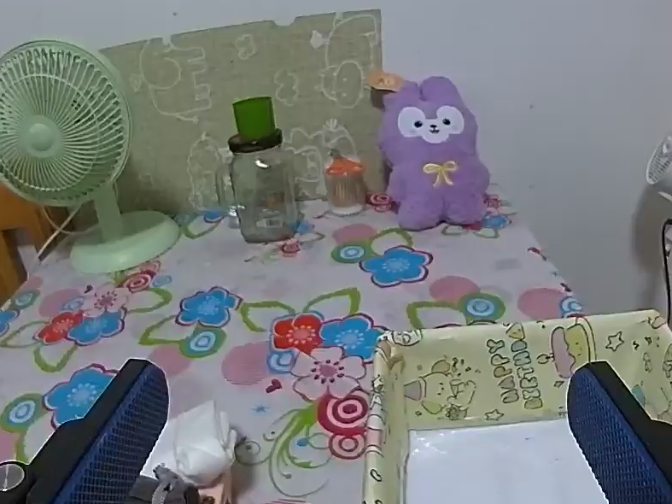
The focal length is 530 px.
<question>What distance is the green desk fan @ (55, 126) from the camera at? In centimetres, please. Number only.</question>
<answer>52.9</answer>
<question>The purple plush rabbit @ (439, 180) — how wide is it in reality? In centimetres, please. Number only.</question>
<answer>12.2</answer>
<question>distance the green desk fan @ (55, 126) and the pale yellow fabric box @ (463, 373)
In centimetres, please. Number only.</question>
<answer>51.3</answer>
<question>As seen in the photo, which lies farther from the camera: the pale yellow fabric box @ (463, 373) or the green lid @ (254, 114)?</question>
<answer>green lid</answer>
